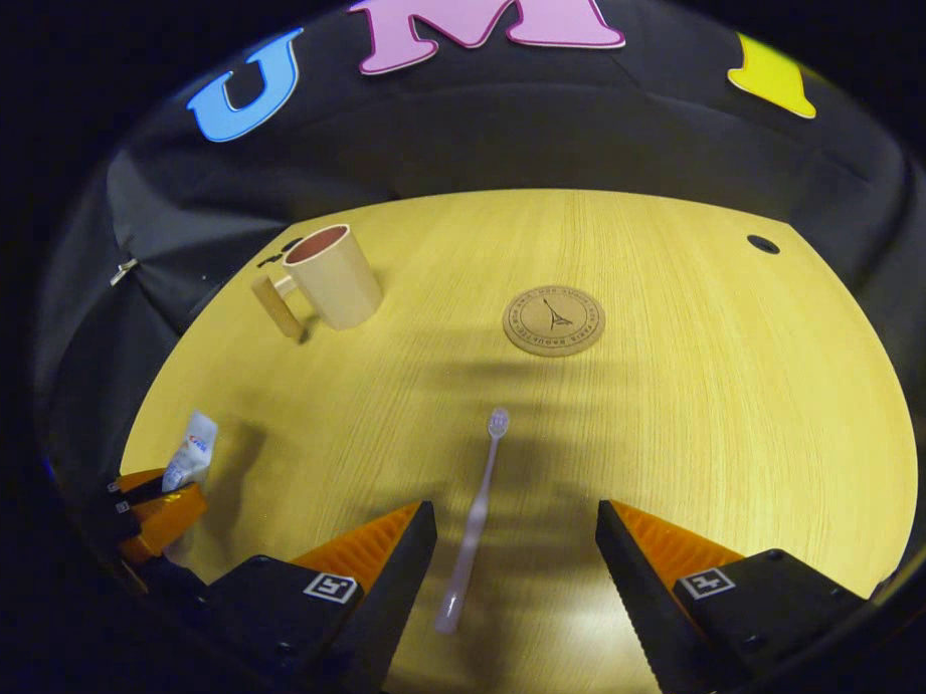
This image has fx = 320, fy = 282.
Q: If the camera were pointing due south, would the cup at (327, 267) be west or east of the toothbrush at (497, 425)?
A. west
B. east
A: B.
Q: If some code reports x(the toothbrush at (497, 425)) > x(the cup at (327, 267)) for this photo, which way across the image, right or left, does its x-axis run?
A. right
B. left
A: A.
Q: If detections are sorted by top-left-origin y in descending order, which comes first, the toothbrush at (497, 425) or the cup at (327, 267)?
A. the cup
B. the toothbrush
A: B.
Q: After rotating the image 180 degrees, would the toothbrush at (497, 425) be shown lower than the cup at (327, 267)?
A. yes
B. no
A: B.
